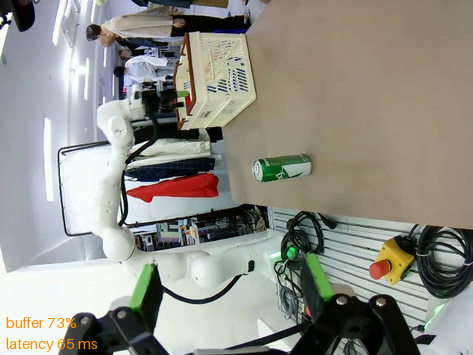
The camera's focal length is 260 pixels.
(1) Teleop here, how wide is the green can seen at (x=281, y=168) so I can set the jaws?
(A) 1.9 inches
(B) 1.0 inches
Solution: A
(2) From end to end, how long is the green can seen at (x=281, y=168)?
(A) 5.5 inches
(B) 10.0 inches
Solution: A
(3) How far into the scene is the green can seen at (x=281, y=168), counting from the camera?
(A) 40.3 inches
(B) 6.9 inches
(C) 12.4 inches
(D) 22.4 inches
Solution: D
